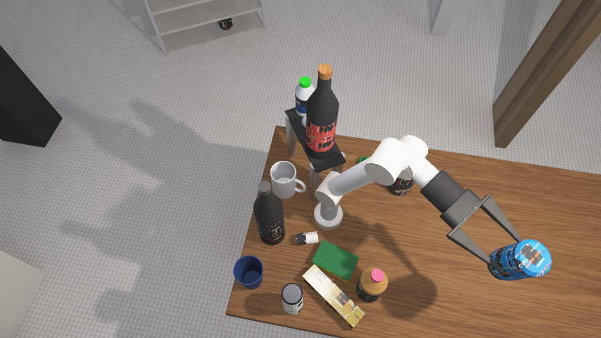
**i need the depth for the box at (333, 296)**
104.4 centimetres

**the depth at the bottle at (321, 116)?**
90.1 centimetres

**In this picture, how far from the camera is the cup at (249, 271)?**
111.1 centimetres

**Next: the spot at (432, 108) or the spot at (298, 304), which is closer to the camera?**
the spot at (298, 304)

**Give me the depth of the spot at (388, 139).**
78.7 centimetres

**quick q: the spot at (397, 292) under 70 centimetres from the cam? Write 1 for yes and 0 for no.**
0

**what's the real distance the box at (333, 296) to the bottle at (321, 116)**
48.0 centimetres

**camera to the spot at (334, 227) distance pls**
115.8 centimetres

